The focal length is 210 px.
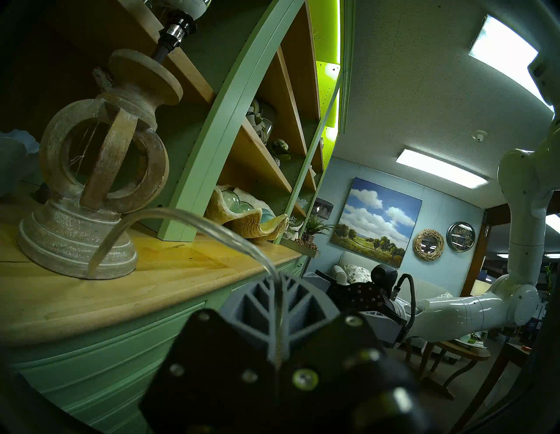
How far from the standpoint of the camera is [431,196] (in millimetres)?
3597

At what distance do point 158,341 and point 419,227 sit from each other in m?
4.242

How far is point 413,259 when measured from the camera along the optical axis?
353.5cm

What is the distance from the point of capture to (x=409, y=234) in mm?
3596

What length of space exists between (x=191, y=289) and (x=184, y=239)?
23.2 cm

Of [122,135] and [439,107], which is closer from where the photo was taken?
[122,135]

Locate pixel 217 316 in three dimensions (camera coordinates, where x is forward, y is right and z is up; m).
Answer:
(0.074, -0.022, -0.036)

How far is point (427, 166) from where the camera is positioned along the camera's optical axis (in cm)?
292.4

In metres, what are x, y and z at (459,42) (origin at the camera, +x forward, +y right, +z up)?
(1.122, 1.333, 1.299)

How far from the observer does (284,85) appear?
0.722m

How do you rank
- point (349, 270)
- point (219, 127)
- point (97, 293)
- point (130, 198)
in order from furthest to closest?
point (349, 270)
point (219, 127)
point (130, 198)
point (97, 293)

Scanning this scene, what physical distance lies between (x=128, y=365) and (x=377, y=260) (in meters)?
3.940

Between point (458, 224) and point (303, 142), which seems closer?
point (303, 142)

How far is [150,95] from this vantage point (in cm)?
20.9

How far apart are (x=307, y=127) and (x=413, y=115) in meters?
1.666

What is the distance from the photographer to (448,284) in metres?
3.356

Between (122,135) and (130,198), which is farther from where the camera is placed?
(130,198)

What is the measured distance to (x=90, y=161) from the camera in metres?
0.320

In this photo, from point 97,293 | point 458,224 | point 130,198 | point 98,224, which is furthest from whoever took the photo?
point 458,224

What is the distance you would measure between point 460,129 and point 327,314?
9.819 feet

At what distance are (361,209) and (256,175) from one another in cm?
302.4

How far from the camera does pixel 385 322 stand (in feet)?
0.740

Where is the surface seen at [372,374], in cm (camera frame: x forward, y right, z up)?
(4.9, 2.4, -4.0)
